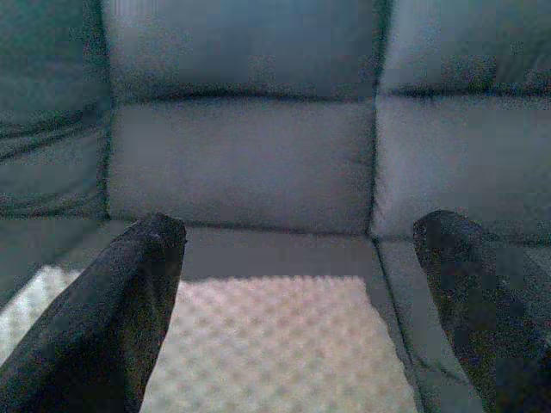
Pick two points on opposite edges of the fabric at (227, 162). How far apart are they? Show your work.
Actual size ~ 51.8 cm
Opposite edges: (111, 158), (369, 168)
Apparent size = sqrt((369 - 111)**2 + (168 - 158)**2) = 258 px
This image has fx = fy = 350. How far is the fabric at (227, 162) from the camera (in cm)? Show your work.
Depth = focal length * actual size / apparent size = 350 * 51.8 / 258 = 70.3 cm
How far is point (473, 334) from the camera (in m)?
0.07
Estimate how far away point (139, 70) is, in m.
0.67
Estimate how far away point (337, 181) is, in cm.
65.8
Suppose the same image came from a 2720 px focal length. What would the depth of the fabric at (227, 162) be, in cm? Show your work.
Depth = focal length * actual size / apparent size = 2720 * 51.8 / 258 = 546.1 cm
